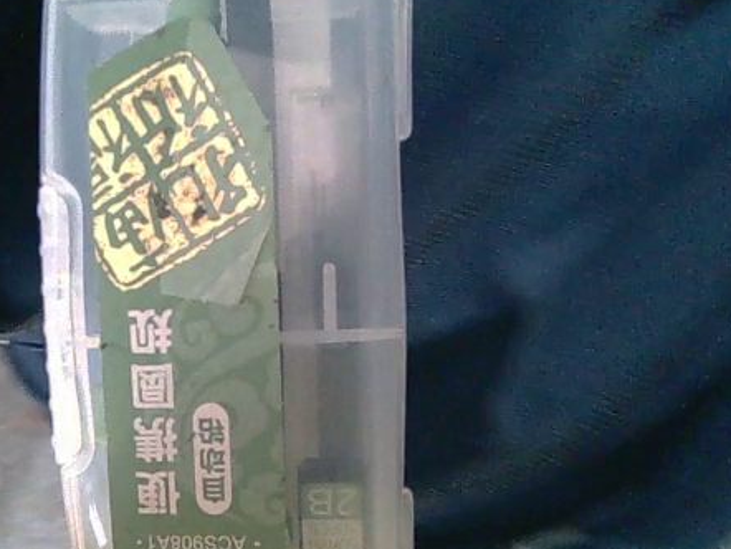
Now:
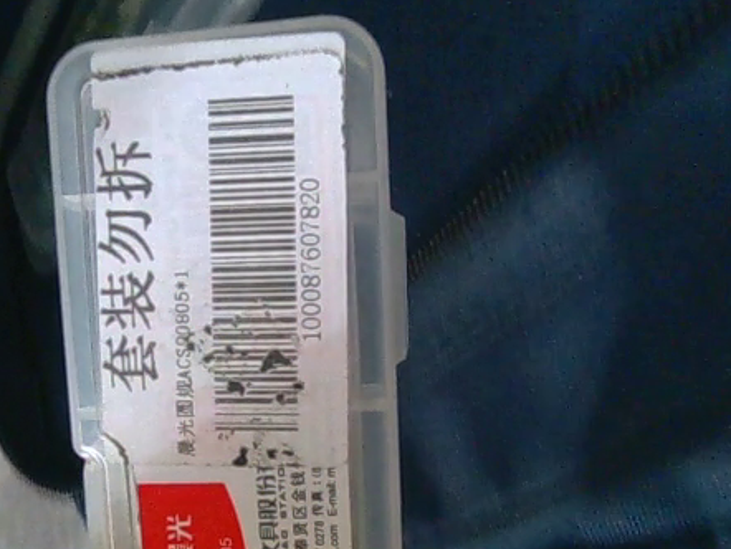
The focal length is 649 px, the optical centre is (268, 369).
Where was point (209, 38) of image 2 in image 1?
out of view
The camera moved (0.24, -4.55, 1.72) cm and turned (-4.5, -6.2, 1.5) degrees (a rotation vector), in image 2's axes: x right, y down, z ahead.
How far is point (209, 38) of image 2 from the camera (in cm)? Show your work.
Match in image 1: out of view, so can't triangulate
Estimated depth ~ 7.4 cm
